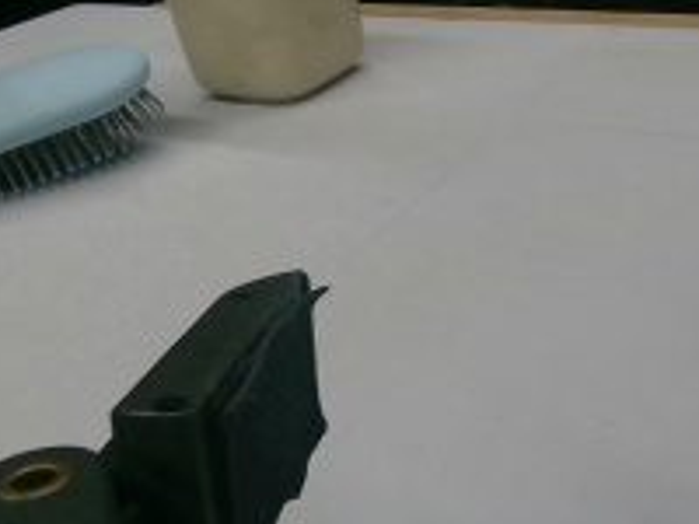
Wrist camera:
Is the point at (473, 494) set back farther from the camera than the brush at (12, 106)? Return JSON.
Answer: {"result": false}
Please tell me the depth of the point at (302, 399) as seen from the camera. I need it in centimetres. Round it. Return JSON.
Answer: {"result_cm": 10}
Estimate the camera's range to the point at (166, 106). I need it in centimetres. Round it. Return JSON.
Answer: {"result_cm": 46}
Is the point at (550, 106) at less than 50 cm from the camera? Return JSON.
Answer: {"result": true}
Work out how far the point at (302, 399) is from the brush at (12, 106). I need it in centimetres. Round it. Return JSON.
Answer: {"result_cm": 32}
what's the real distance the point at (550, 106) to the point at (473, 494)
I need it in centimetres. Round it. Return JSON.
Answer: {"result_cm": 24}
